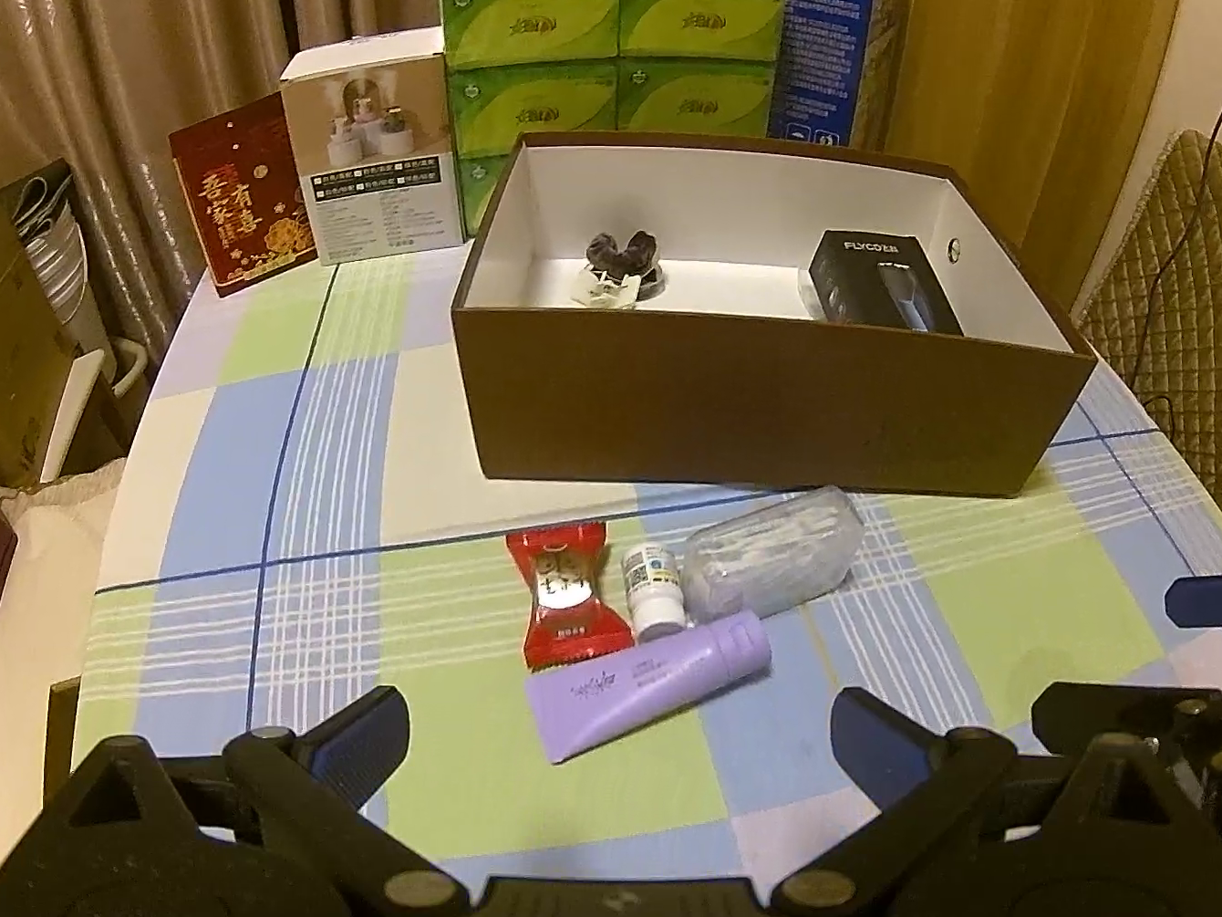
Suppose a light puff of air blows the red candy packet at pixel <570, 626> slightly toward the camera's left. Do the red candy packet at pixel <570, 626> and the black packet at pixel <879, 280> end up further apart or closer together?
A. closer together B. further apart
B.
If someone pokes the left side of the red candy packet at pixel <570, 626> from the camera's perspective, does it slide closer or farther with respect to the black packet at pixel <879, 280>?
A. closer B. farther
A.
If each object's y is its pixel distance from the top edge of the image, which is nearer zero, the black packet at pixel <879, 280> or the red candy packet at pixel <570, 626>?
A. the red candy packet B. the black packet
B.
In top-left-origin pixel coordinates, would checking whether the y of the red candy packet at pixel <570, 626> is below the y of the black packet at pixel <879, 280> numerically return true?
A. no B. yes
A.
